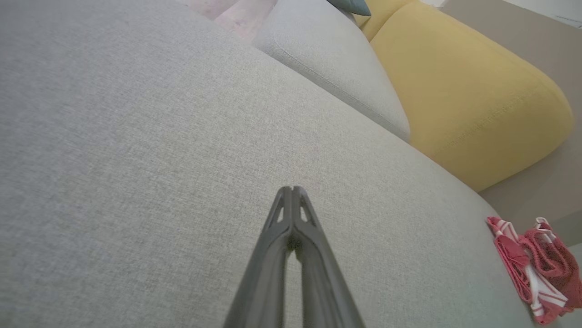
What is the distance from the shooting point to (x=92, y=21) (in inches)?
8.75

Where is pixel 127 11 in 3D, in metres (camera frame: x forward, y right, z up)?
(0.260, -0.201, 0.200)

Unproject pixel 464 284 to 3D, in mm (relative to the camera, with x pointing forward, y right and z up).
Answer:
(285, 230, -147)

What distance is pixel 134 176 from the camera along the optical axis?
6.09 inches

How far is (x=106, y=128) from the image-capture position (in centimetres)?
16.3

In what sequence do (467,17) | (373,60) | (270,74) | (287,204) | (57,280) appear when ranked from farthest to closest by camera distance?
(467,17) → (373,60) → (270,74) → (57,280) → (287,204)

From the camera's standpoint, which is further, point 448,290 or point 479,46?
point 479,46

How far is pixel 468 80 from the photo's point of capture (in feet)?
2.207

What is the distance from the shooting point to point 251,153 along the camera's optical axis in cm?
22.0

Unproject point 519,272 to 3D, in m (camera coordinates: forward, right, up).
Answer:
(0.388, 0.424, -0.182)

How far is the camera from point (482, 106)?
1.986 ft

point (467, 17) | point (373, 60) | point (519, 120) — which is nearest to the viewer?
point (519, 120)

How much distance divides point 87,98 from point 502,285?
0.589m

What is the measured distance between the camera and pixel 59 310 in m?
0.104

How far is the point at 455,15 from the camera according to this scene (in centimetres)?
129.4

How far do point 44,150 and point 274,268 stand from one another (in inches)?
6.85

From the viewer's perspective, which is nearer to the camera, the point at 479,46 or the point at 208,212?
the point at 208,212

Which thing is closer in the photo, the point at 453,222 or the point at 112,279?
the point at 112,279

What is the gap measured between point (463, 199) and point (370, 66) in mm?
595

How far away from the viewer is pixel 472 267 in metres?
0.319

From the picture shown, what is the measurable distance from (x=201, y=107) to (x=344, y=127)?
220 mm

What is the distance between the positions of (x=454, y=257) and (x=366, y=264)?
0.179 meters

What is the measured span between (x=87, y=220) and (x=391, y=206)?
30.3 centimetres
